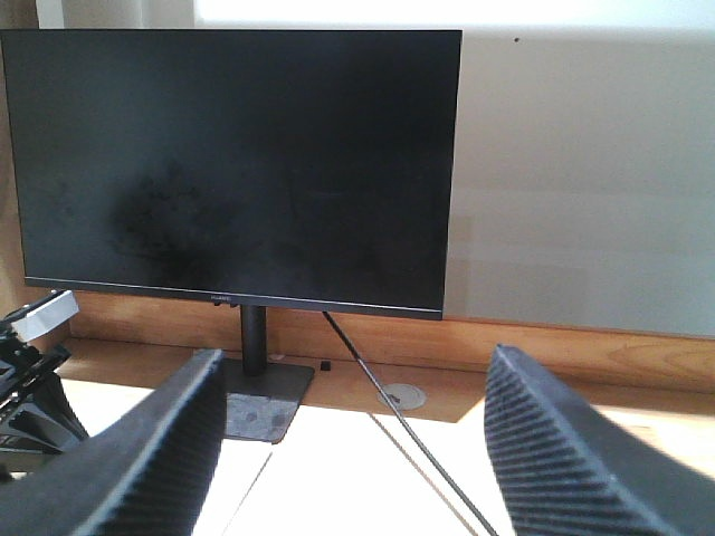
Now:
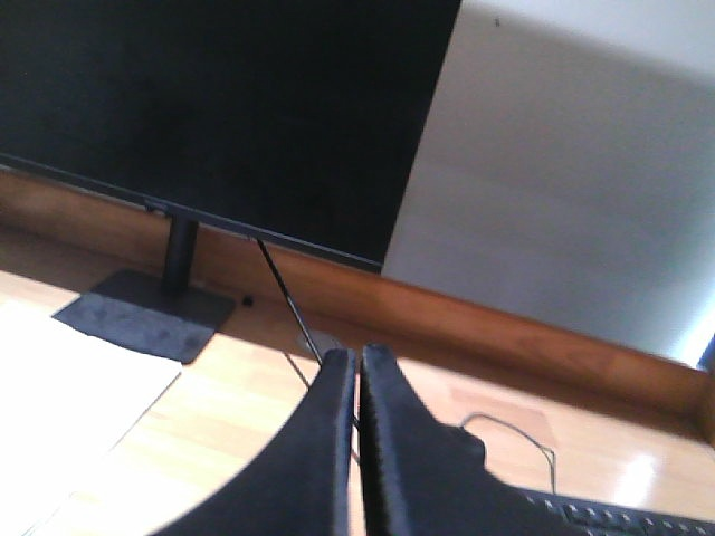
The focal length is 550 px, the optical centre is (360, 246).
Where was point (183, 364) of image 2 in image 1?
[273, 444]
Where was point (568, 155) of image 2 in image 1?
[621, 148]
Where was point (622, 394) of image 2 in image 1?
out of view
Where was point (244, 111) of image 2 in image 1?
[280, 196]
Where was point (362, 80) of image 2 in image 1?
[382, 142]
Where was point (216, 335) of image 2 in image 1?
[300, 408]
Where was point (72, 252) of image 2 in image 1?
[160, 352]
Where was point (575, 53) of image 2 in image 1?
[602, 46]
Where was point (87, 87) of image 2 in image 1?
[143, 208]
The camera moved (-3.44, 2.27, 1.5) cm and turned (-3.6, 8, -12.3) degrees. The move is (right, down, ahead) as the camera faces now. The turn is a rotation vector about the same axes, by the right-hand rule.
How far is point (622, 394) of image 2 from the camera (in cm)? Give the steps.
In image 1: out of view, so can't triangulate
Depth ≈ 88.9 cm
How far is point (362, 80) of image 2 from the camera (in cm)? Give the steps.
In image 1: (382, 142)
Lens distortion: small
Without the rotation = (382, 142) rotated by (3.6, -8, 12.3) degrees = (331, 105)
Disparity in x = 331 - 362 = -31 px
Pixels from centre = 331 - 360 = -29 px
Depth = (focal length · move right - pixels from centre · move ahead) / disparity = (550 · (-3.44) - (-29) · 1.5) / (-31) = (-1892 - (-43.5)) / (-31) = -1848.5 / (-31) = 59.6 cm
